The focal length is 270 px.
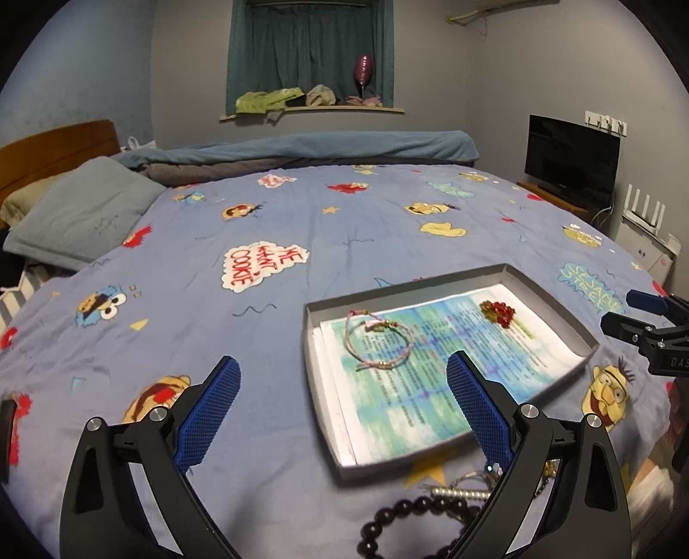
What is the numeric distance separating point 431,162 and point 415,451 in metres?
1.287

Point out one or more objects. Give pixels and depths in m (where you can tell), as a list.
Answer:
- folded blanket [302, 151]: 1.063 m
- pillow [82, 211]
- silver chain [457, 492]
- headboard [52, 146]
- shallow grey box [553, 304]: 0.257 m
- TV [573, 155]

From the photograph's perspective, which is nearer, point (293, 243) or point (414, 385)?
point (414, 385)

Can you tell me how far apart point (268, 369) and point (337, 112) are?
229.6 cm

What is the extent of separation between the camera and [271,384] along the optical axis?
9.45 inches

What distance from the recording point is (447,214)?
598 millimetres

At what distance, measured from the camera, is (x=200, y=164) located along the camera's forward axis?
96.4cm

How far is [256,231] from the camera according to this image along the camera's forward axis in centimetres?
54.3

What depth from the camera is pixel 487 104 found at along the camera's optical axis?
5.535ft

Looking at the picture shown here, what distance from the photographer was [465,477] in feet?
0.511

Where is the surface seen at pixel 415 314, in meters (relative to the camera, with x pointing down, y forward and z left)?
(0.036, 0.312, -0.085)

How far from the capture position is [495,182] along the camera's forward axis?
910 mm

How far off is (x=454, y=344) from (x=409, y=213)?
1.321 feet

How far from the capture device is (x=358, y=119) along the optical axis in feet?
6.579

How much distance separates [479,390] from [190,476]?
8.57 inches

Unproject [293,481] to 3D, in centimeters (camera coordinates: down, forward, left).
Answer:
(14.9, 15.7, 3.9)

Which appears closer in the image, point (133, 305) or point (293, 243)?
point (133, 305)

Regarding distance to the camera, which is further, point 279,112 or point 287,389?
point 279,112
